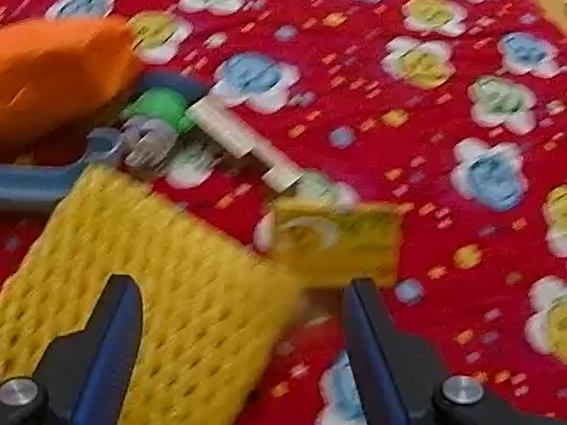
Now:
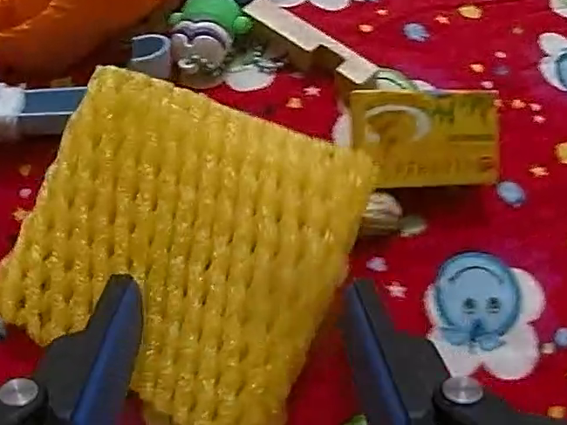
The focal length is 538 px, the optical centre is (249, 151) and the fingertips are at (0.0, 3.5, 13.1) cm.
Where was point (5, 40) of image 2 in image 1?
out of view
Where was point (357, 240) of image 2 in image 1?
[269, 326]
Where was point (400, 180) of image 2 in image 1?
[309, 281]
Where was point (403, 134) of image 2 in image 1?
[313, 244]
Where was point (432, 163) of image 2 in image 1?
[337, 268]
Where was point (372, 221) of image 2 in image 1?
[282, 313]
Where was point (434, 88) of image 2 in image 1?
[349, 196]
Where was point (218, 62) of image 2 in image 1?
[162, 157]
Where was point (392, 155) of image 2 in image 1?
[304, 259]
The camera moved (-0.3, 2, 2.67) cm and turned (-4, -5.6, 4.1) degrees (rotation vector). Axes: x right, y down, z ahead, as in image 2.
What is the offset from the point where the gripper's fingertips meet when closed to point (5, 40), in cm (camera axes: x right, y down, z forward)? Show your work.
Same point in image 1: out of view, so can't triangulate
Depth ≈ 16.9 cm
Right of the camera ≈ -8.4 cm
Down from the camera ≈ -3.8 cm
Offset = (right, down, depth) - fingertips = (-8.4, -3.8, 16.9) - (0.0, 3.5, 13.1) = (-8.4, -7.3, 3.8) cm
Is that point where the fingertips would close? no
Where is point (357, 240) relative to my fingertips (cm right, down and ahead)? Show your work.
Same point in image 1: (269, 326)
Lens distortion: too large to triangulate
Depth ≈ 14.7 cm
Right of the camera = (x - centre x) × depth / focal length = (357 - 249) × 14.7 / 538 = 3.0 cm
Down from the camera = (y - centre y) × depth / focal length = (240 - 151) × 14.7 / 538 = 2.4 cm
Offset = (right, down, depth) - fingertips = (3.0, 2.4, 14.7) - (0.0, 3.5, 13.1) = (3.0, -1.1, 1.6) cm
Is that point where the fingertips would close? no
